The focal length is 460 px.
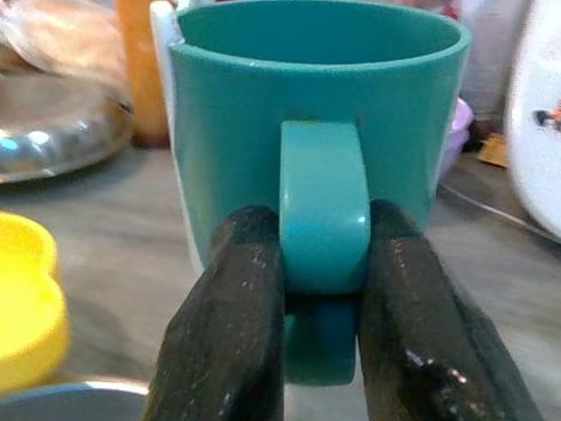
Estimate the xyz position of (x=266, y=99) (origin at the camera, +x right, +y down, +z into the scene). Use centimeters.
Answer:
(-0.3, -2.3, 9.7)

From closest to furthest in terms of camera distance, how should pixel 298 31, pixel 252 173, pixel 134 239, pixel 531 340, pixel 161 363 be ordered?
1. pixel 161 363
2. pixel 252 173
3. pixel 298 31
4. pixel 531 340
5. pixel 134 239

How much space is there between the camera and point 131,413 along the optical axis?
0.172 metres

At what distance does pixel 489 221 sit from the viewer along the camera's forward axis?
35.2 centimetres

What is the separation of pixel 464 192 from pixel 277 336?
371 mm

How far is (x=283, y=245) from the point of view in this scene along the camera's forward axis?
7.6 cm

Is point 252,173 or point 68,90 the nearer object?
point 252,173

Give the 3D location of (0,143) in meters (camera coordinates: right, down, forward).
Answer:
(-0.216, -0.052, 0.362)

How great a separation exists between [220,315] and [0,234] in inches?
8.75

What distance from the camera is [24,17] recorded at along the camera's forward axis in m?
0.472

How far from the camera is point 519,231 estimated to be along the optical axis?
338 mm

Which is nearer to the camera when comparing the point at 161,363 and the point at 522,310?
the point at 161,363

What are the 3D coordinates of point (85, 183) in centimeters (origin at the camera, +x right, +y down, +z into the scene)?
(-16.9, -2.3, 40.7)

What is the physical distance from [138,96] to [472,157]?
337mm

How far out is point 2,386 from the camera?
17.2 cm

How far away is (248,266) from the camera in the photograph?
7.1 centimetres

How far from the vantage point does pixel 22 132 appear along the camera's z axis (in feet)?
1.209

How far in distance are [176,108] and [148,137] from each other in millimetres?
361

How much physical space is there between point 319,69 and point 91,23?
487 mm

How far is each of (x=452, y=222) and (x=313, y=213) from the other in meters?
0.303

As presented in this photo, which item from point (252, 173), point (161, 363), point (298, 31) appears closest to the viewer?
point (161, 363)

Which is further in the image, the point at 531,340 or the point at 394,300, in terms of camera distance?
the point at 531,340

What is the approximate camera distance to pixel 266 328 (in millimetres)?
61
